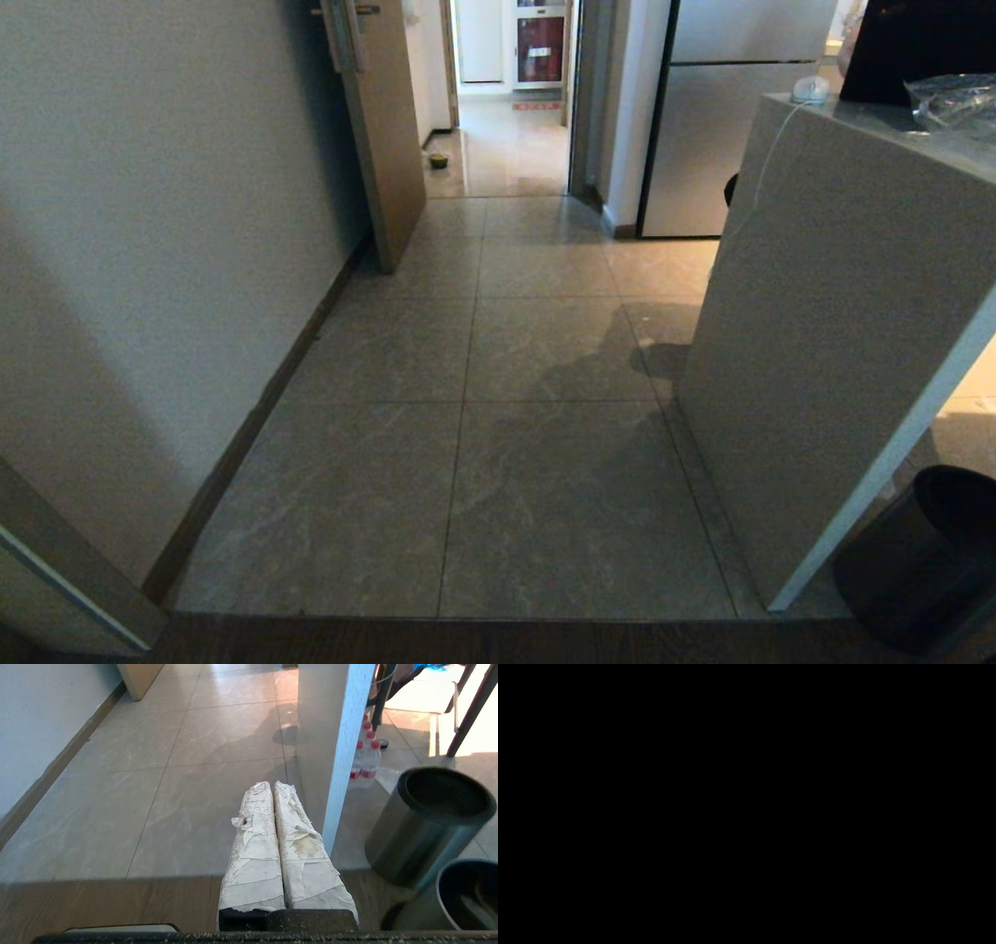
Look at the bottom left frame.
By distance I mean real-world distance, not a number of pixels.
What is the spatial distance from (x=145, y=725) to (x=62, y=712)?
44.2 cm

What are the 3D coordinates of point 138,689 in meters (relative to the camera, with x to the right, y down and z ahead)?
(-0.821, -0.847, 1.858)

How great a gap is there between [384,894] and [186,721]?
141.7 centimetres

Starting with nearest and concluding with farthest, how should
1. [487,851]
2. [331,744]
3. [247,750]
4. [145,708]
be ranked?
[331,744] < [487,851] < [247,750] < [145,708]

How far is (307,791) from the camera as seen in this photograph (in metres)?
0.966

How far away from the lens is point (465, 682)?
124.5 centimetres

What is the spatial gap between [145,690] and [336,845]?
6.183 feet

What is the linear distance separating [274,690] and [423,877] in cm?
148.3

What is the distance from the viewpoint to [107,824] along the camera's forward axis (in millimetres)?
1075

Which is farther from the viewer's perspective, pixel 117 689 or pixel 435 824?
pixel 117 689

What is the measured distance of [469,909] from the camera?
1.876ft

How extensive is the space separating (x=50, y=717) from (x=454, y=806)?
1.817 metres

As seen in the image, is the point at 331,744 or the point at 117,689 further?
the point at 117,689

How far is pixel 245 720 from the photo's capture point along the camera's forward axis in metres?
1.537

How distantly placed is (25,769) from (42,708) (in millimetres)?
354

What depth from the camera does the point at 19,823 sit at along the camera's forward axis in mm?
1122

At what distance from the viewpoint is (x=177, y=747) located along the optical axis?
1410 millimetres

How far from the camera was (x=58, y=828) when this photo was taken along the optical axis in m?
1.087

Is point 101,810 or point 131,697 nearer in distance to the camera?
point 101,810

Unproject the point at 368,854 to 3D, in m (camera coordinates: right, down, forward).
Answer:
(0.402, 0.170, 0.841)

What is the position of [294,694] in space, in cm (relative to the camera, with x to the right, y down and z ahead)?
(30.9, -74.4, 169.9)

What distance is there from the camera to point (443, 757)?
114.4 centimetres

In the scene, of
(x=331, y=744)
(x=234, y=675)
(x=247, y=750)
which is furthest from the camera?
(x=234, y=675)
